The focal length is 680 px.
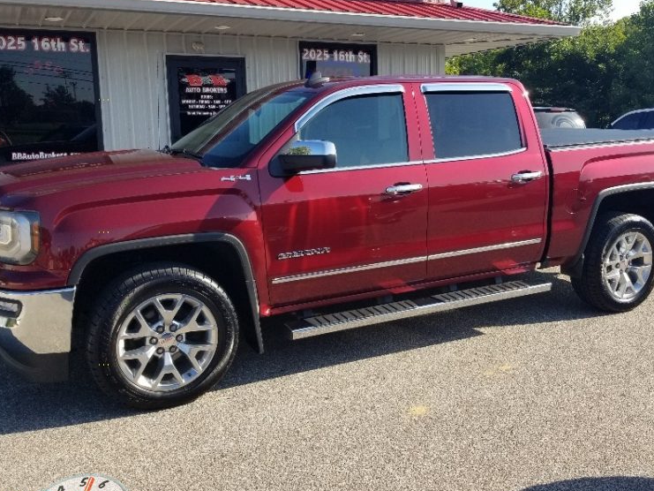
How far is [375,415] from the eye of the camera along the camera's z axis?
3.98 metres

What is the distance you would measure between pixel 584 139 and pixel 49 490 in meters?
4.81

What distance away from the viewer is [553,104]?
28247 millimetres

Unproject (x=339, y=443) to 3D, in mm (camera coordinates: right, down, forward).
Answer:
(67, 1058, 3652)

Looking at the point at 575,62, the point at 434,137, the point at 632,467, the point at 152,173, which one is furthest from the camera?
the point at 575,62

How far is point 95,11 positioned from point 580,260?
602cm

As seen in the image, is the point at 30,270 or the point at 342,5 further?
the point at 342,5

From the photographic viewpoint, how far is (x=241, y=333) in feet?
15.5

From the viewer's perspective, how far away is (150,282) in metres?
4.01

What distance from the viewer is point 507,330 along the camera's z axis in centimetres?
547

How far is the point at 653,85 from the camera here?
25615 mm

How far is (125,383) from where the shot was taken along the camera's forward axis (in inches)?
157

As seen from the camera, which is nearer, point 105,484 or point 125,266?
point 105,484

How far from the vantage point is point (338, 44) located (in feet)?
35.0

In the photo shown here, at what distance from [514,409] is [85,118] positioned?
731 centimetres

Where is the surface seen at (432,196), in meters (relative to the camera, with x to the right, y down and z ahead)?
(0.75, -0.35, 4.83)

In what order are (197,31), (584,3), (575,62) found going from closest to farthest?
(197,31) → (575,62) → (584,3)

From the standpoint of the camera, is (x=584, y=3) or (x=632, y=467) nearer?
(x=632, y=467)

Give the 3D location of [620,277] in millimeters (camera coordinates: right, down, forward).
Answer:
(2535, 278, 5816)

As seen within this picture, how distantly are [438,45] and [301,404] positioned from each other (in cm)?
861

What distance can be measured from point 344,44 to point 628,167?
19.8 feet

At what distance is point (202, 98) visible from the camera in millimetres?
9866

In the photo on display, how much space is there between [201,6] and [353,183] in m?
4.48
